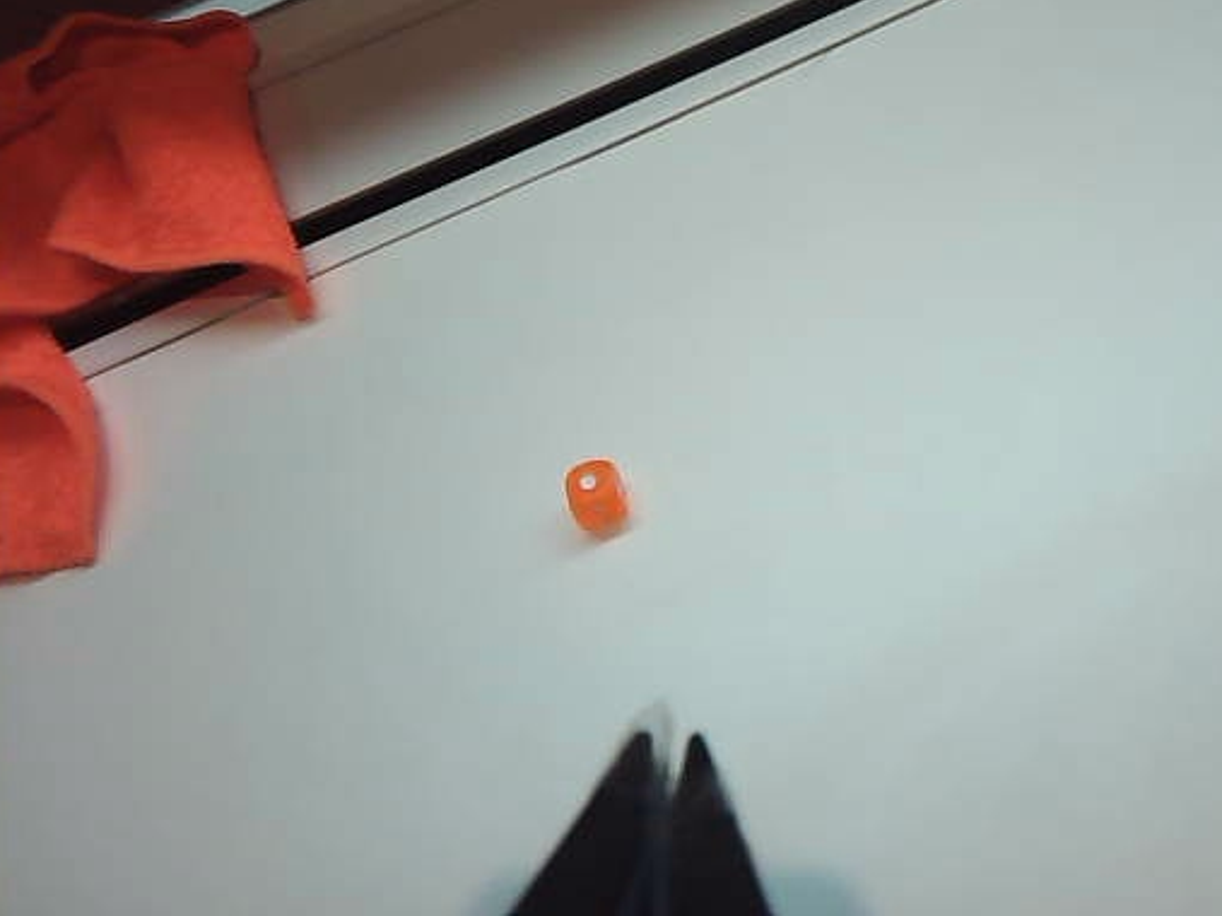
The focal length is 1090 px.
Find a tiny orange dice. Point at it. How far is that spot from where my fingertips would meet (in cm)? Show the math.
Where the fingertips would meet: at (663, 779), depth ~ 9.5 cm
Tiny orange dice: at (598, 495), depth ~ 25.1 cm
Forward = object depth - fingertip depth = 25.1 - 9.5 = 15.6 cm
Right of the fingertips ~ -3.0 cm
Down from the fingertips ~ -0.2 cm
Distance = sqrt(forward**2 + right**2 + down**2) = sqrt(15.6**2 + (-3.0)**2 + (-0.2)**2) = 15.9 cm
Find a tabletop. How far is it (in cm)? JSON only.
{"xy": [584, 109], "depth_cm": 35.2}
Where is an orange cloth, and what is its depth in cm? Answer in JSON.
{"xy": [124, 194], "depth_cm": 33.1}
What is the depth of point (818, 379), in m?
0.27
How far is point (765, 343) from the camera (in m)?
0.28
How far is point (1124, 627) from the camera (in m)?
0.22
